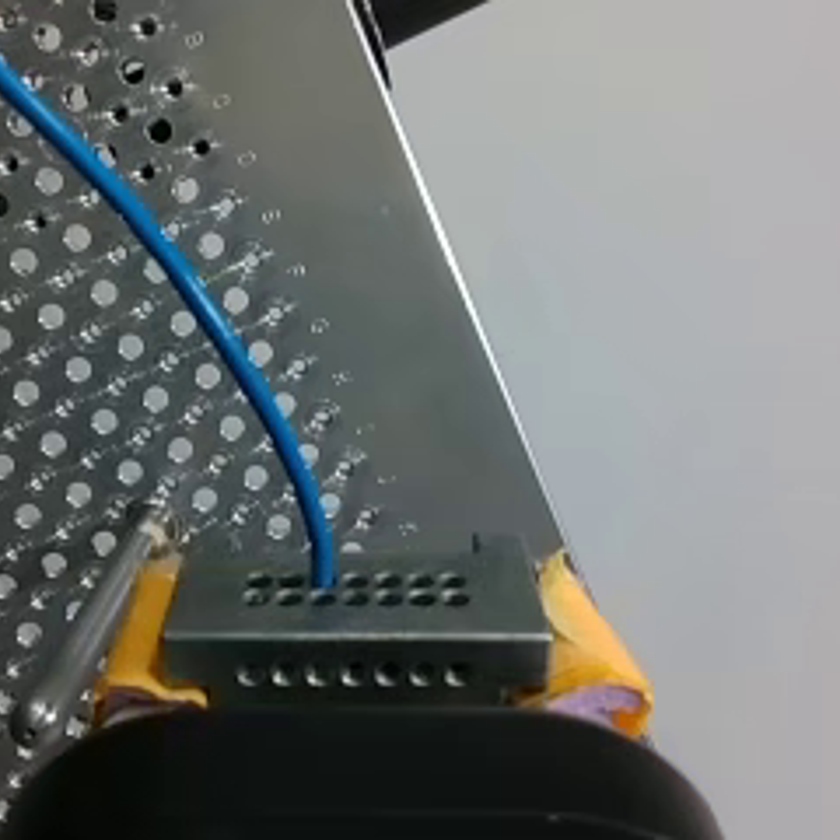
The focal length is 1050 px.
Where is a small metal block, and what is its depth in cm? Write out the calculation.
Location: (428, 628)
Edges: (169, 625), (543, 620)
Span in the image = √((543 − 169)² + (625 − 620)²) = 374 px
Actual span ≈ 3.9 cm
Distance from the camera = focal length × actual span / span in the image = 1050 × 3.9 / 374 = 10.9 cm
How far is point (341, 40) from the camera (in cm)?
34.2
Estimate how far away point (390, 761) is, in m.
0.083
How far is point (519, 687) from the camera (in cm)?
10.9
